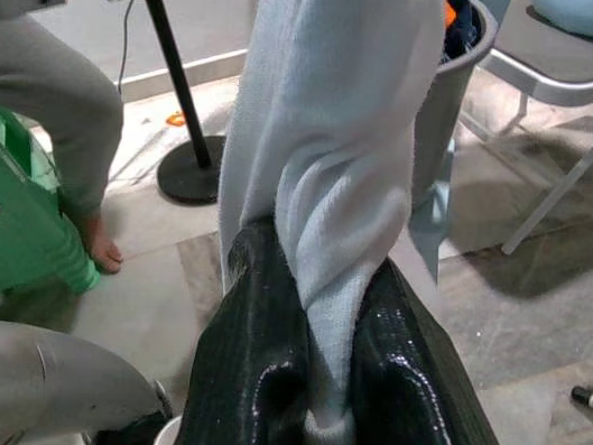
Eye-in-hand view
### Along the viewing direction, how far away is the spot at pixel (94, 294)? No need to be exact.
around 42 in

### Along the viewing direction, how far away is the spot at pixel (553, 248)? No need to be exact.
around 41 in

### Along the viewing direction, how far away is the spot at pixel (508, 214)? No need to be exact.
around 44 in

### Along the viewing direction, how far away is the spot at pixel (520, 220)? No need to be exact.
around 43 in

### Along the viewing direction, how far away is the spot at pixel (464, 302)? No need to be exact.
around 38 in

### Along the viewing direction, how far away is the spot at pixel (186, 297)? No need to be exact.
around 41 in

